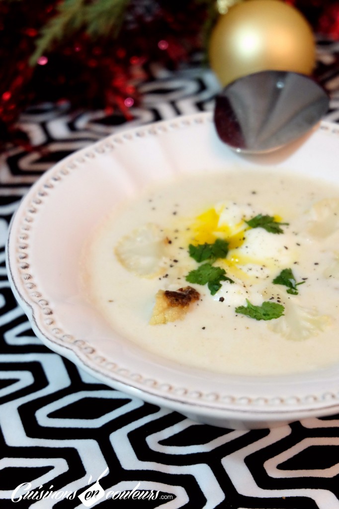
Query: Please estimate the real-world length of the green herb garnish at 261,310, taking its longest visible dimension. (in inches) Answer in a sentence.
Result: The estimate for the length of the green herb garnish at 261,310 is 0.8 in.
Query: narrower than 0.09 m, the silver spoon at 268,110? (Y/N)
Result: Y
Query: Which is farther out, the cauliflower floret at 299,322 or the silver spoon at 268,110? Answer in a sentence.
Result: Of the cauliflower floret at 299,322 and the silver spoon at 268,110, the one with the larger depth is the silver spoon.
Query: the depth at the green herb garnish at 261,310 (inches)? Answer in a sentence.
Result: Seen from the camera, the green herb garnish at 261,310 lies at a depth of 15.7 in.
